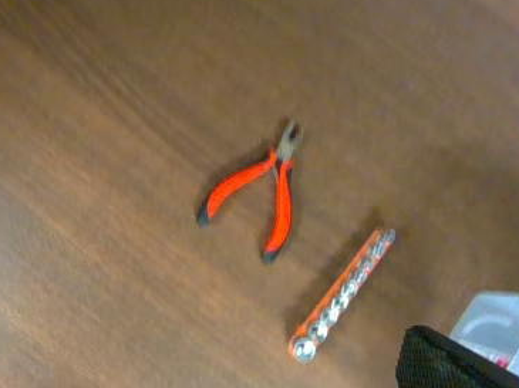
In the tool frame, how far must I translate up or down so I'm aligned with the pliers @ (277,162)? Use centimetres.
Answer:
Go 7.0 centimeters down.
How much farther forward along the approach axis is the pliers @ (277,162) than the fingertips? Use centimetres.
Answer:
Around 27.2 centimeters forward.
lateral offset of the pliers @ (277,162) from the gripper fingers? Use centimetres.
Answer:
Probably 6.8 centimeters right.
